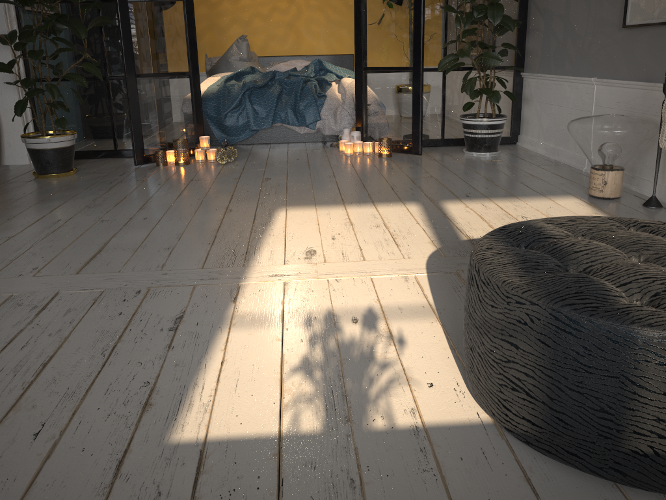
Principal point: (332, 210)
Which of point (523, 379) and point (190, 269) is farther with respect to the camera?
point (190, 269)

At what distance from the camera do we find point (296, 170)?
402 cm

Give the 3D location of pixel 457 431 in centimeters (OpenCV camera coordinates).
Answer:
(27, 47, 123)

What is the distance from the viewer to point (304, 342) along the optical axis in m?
1.62

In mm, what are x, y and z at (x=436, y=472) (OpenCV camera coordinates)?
(199, 505, 1111)

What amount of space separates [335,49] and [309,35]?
14.5 inches

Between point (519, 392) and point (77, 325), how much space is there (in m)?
1.31

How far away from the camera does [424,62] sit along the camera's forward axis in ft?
15.4

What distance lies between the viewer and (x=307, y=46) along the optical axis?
7.15 m

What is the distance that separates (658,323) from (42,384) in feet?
4.54

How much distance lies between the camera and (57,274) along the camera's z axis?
2.18m

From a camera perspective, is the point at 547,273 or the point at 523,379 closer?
the point at 523,379

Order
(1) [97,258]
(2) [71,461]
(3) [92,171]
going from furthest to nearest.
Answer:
(3) [92,171] > (1) [97,258] > (2) [71,461]

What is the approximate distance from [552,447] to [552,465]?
0.18ft

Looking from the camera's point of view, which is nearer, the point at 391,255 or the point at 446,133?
the point at 391,255

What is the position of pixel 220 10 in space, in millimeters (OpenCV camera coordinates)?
(-1359, -2427, 6970)

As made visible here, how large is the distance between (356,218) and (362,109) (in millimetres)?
2076

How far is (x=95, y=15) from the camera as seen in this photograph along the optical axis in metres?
4.43

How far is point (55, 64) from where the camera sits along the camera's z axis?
4.50 m

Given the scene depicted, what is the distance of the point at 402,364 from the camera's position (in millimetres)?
1499

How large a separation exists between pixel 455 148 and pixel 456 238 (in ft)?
8.05

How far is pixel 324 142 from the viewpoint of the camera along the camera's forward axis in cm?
514

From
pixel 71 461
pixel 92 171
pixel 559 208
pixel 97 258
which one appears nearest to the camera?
pixel 71 461
